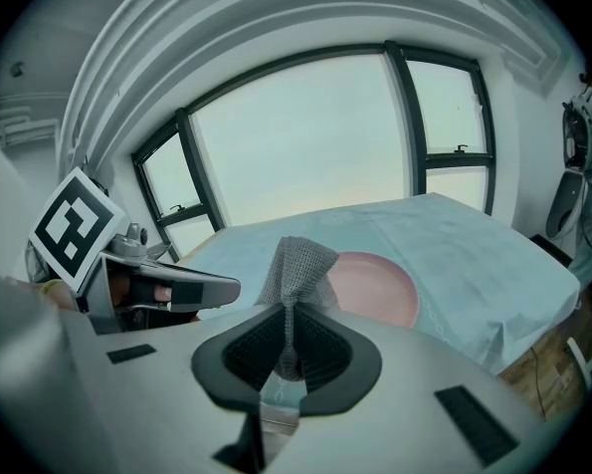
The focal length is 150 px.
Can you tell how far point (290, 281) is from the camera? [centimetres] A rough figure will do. Maybe 11 cm.
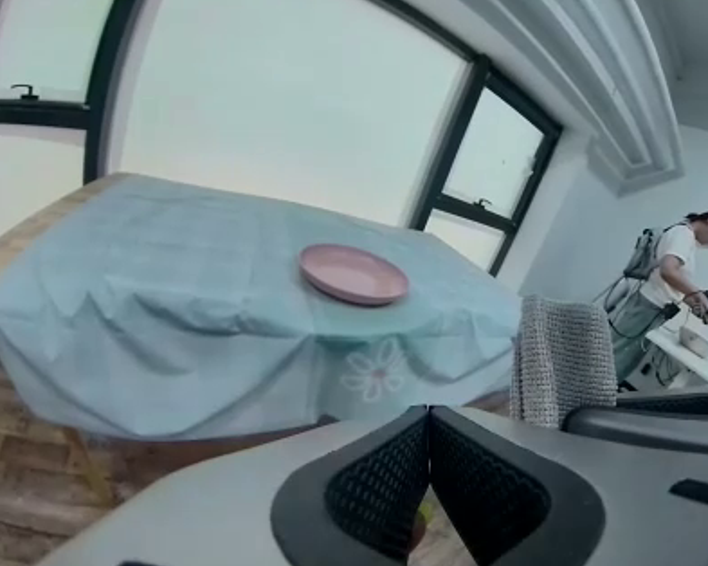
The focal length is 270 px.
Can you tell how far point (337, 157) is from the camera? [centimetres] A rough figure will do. Maybe 135 cm.
